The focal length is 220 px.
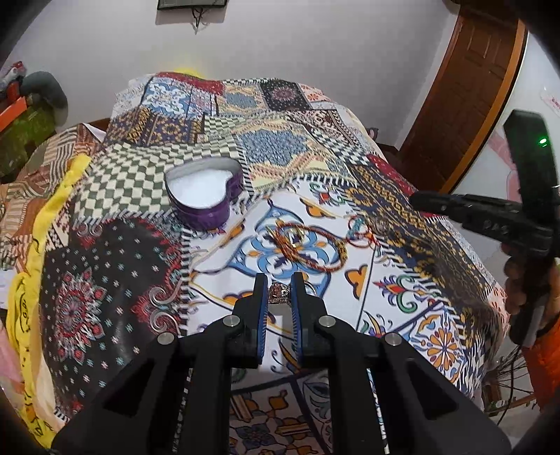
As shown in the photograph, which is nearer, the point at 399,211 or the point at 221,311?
the point at 221,311

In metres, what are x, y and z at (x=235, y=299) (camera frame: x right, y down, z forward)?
(-0.032, 0.053, 0.144)

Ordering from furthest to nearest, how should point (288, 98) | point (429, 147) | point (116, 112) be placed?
1. point (429, 147)
2. point (288, 98)
3. point (116, 112)

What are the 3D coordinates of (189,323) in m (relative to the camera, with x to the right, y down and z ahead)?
(-0.064, 0.069, 0.132)

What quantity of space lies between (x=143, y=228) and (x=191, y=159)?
0.140 metres

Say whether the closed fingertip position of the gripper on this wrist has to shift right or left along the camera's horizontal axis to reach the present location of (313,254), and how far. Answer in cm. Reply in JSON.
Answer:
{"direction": "right", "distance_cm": 2.9}

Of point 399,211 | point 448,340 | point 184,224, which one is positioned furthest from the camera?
point 399,211

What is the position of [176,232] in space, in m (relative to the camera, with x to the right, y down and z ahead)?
(-0.117, 0.008, 0.222)

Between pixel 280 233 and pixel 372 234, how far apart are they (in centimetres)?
10.0

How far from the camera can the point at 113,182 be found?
23.0 cm

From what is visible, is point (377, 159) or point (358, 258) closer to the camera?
point (358, 258)

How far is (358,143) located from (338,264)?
0.506m

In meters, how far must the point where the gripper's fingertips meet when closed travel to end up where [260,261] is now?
0.045

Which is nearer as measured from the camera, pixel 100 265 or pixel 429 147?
pixel 100 265

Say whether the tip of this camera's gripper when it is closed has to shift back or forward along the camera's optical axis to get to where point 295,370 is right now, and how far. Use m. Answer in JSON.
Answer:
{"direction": "back", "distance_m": 0.028}

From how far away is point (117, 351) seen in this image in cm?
11.5

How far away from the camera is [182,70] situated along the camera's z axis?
37.73 inches

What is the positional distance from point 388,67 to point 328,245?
1888 mm

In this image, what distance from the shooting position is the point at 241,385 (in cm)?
9.5

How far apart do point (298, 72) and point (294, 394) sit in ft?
5.234

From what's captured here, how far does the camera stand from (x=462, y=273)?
0.202m

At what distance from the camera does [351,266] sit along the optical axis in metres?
0.178

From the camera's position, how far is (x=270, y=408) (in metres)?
0.086

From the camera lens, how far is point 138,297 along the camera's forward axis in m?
0.151

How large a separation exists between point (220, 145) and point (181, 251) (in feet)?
0.697

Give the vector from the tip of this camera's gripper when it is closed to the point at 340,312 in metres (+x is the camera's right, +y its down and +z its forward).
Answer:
(0.042, 0.026, 0.008)

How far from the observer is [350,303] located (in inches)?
5.71
